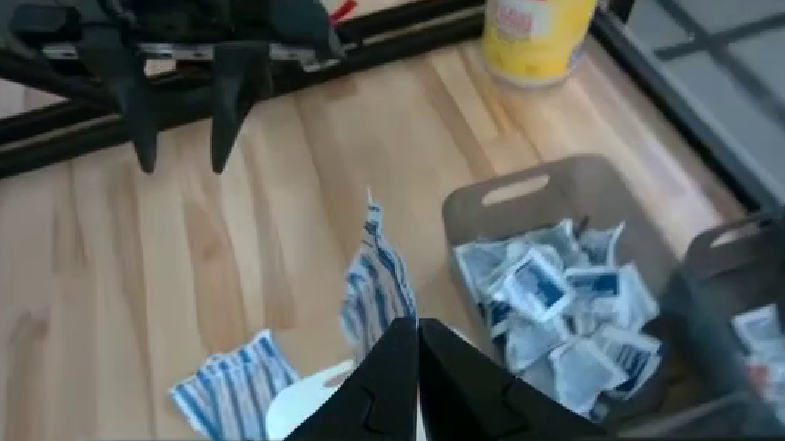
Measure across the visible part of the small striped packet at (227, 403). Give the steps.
Actual size ≈ 8.9 cm
Edge pixels: (192, 427), (290, 364)
Size in the image = √((290 - 192)² + (427 - 364)²) = 117 px
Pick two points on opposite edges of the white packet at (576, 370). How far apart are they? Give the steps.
Actual size ≈ 4.3 cm
Edge pixels: (557, 350), (598, 394)
Size in the image = √((598 - 557)² + (394 - 350)²) = 60 px
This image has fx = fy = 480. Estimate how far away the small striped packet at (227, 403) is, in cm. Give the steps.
Depth = focal length × actual size / size in the image = 480 × 8.9 / 117 = 36.5 cm
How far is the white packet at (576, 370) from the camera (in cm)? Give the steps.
Depth = focal length × actual size / size in the image = 480 × 4.3 / 60 = 34.4 cm
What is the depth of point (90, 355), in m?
0.414
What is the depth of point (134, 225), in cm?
47.8
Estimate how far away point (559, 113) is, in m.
0.500
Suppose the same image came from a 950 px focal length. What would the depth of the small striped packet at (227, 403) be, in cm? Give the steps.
Depth = focal length × actual size / size in the image = 950 × 8.9 / 117 = 72.3 cm
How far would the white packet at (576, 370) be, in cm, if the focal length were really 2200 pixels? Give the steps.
Depth = focal length × actual size / size in the image = 2200 × 4.3 / 60 = 157.7 cm
